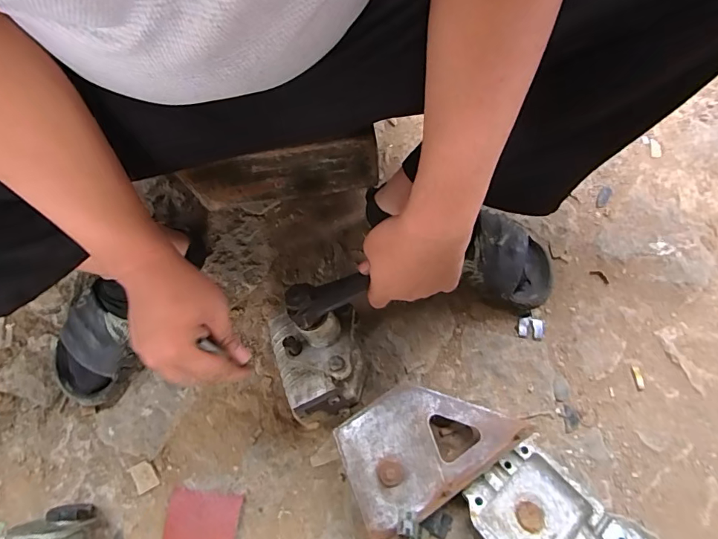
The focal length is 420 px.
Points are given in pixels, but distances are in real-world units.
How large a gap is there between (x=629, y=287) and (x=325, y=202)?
0.487 m

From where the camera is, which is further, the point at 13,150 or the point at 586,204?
the point at 586,204

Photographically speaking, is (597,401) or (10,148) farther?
(597,401)

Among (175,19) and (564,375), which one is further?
(564,375)

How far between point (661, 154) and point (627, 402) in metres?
0.413

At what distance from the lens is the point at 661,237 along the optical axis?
672 millimetres

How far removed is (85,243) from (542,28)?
40.1 cm

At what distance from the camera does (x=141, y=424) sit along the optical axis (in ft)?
1.961

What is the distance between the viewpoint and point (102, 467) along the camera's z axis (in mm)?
591

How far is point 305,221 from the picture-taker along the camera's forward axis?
27.46 inches

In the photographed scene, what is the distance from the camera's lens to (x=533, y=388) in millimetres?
608

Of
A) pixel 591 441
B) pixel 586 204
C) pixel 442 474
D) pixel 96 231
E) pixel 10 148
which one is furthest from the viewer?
pixel 586 204

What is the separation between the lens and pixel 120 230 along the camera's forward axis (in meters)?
0.352

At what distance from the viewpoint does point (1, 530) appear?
57.0 centimetres

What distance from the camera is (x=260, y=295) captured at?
663 mm

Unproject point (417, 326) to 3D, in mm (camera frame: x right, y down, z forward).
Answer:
(86, 83, 645)

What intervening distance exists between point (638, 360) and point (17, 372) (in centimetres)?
89.9

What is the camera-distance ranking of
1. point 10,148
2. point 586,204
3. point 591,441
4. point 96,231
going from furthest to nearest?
point 586,204 > point 591,441 > point 96,231 > point 10,148

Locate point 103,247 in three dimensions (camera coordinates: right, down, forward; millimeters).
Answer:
(-220, -20, 355)

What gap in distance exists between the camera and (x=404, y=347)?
0.631m

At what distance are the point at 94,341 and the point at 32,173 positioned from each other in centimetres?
32.7

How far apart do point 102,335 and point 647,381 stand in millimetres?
750

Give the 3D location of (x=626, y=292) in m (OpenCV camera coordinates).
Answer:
(0.401, 0.033, 0.656)
